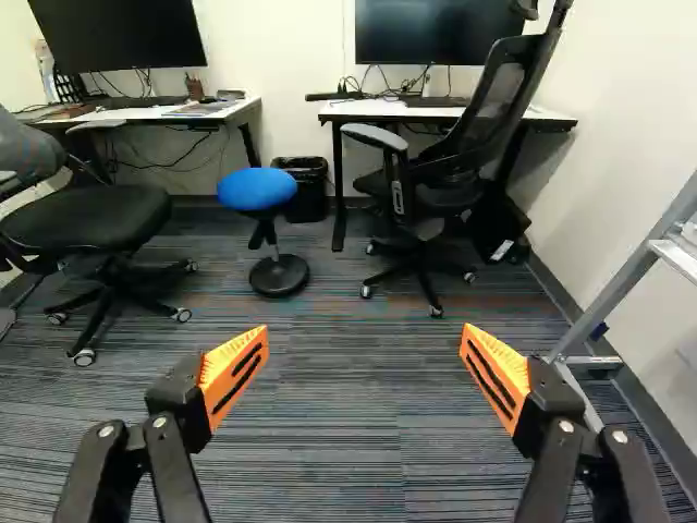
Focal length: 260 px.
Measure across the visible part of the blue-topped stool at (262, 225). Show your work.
Real span ≈ 60.8 cm
Edge pixels: (254, 168), (272, 296)
Span in the image = √((272 − 254)² + (296 − 168)²) = 129 px
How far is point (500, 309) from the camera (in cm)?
133.1
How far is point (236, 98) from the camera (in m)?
1.556
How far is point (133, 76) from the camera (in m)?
1.526
